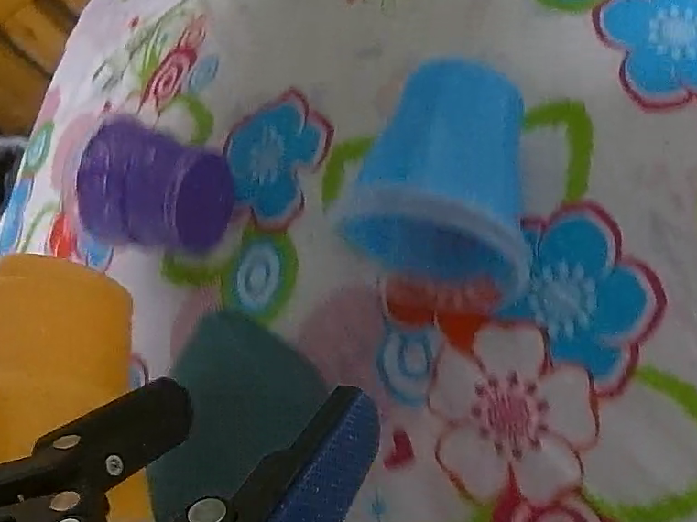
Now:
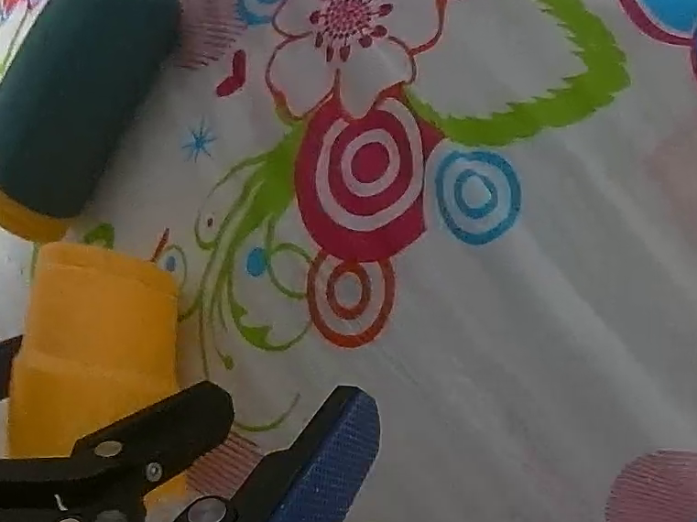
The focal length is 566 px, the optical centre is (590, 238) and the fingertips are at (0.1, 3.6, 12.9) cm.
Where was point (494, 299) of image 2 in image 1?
out of view
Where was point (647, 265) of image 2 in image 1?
out of view
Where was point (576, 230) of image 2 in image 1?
out of view
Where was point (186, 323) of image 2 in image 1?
out of view
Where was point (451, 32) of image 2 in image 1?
[607, 434]
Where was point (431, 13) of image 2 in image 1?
[587, 414]
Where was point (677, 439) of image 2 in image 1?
out of view
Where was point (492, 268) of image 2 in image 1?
out of view
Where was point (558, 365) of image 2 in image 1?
out of view
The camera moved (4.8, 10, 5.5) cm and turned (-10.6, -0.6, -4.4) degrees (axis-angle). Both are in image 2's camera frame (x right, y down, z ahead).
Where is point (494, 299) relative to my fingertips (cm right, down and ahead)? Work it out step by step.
Match in image 1: out of view, so can't triangulate
Estimated depth ≈ 15.0 cm
Right of the camera = (x − centre x) × depth / focal length = (494 − 590) × 15.0 / 566 = -2.5 cm
Down from the camera = (y − centre y) × depth / focal length = (299 − 238) × 15.0 / 566 = 1.6 cm
Offset = (right, down, depth) − fingertips = (-2.5, 1.6, 15.0) − (0.1, 3.6, 12.9) = (-2.6, -2.0, 2.1) cm
Between the fingers? no
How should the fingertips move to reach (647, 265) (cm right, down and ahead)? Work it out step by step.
Match in image 1: out of view, so can't triangulate
Estimated depth ≈ 14.9 cm
Right of the camera = (x − centre x) × depth / focal length = (647 − 590) × 14.9 / 566 = 1.5 cm
Down from the camera = (y − centre y) × depth / focal length = (265 − 238) × 14.9 / 566 = 0.7 cm
Offset = (right, down, depth) − fingertips = (1.5, 0.7, 14.9) − (0.1, 3.6, 12.9) = (1.4, -2.9, 2.0) cm
Between the fingers? no
